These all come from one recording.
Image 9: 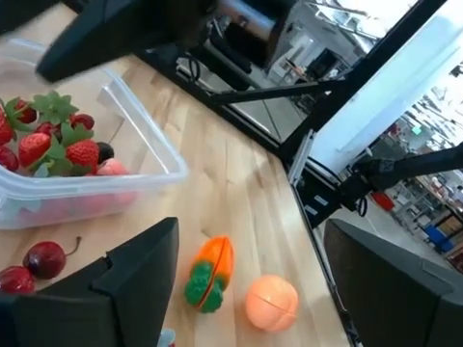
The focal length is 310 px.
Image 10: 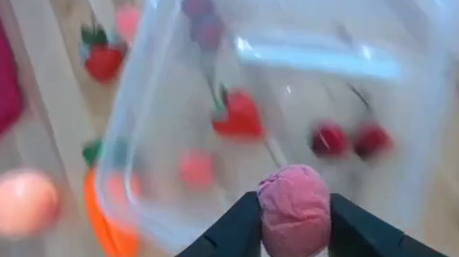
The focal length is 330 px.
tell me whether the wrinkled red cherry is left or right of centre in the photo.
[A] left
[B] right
B
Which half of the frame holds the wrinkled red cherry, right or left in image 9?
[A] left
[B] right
A
